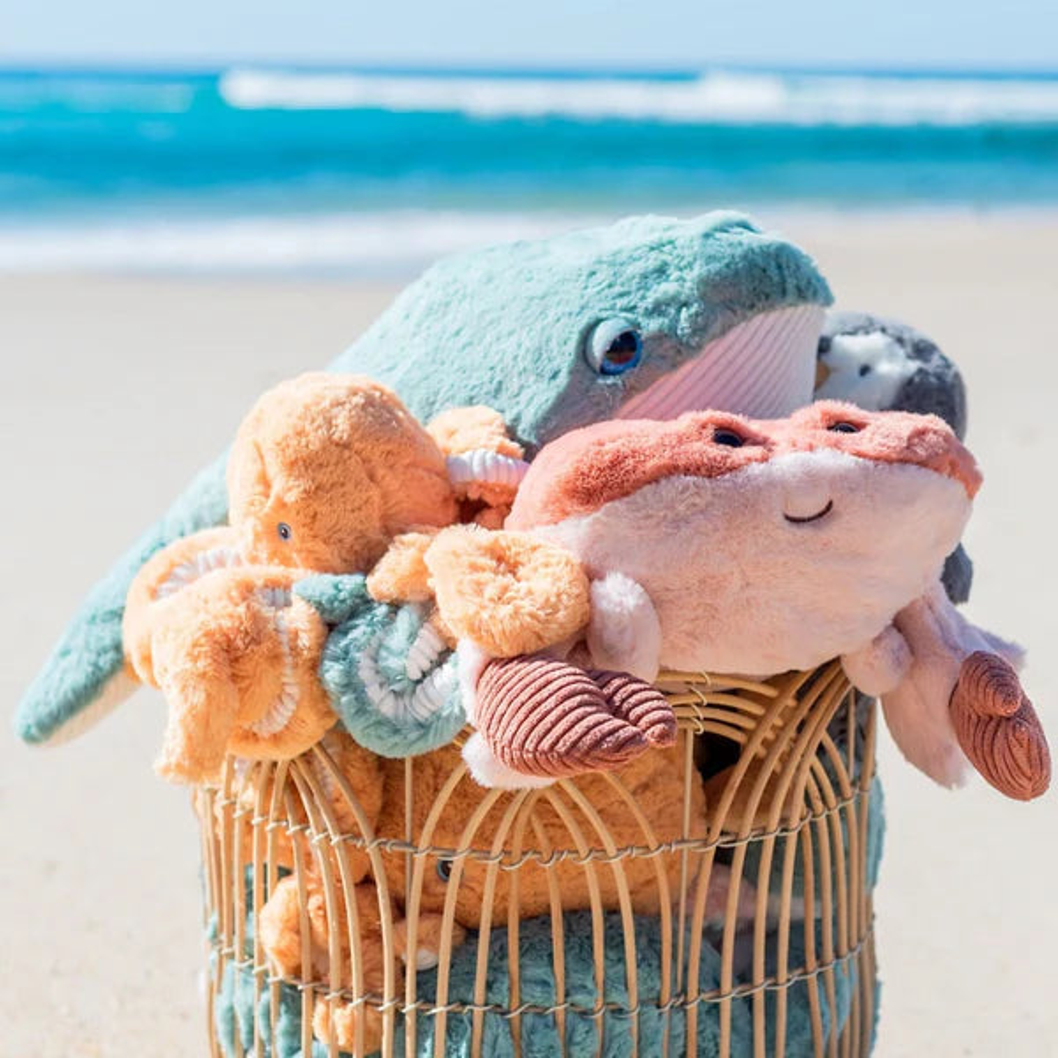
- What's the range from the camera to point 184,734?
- ~4.3 ft
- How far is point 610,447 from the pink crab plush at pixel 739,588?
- ~0.3 ft
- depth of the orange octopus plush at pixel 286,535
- ~4.6 ft
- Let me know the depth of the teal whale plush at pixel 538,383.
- ~4.7 ft
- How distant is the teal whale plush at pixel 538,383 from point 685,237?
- ~0.4 ft
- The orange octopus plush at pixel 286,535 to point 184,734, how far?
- ~0.4 ft
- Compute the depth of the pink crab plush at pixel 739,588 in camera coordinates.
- ~4.3 ft
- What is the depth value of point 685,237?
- ~4.8 ft
